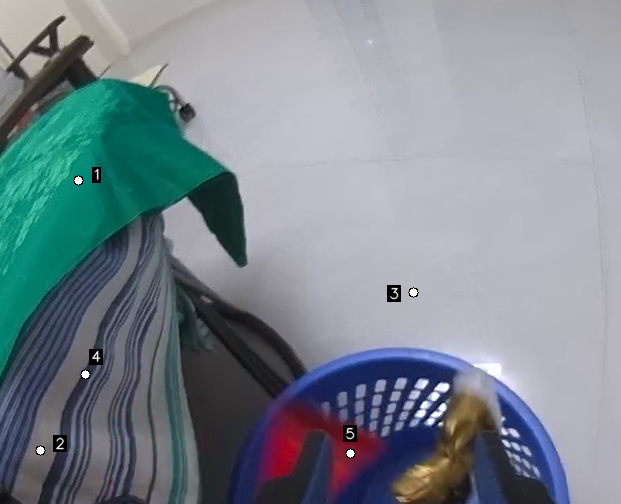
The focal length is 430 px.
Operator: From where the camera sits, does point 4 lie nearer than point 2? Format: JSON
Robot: {"estimate": false}
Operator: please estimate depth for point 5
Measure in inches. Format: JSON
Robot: {"estimate_in": 14.7}
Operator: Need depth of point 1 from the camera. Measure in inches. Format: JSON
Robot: {"estimate_in": 8.9}
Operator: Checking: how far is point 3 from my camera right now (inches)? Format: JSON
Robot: {"estimate_in": 23.6}
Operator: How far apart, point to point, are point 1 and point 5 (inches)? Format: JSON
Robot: {"estimate_in": 12.8}
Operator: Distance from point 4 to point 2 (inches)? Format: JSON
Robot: {"estimate_in": 2.0}
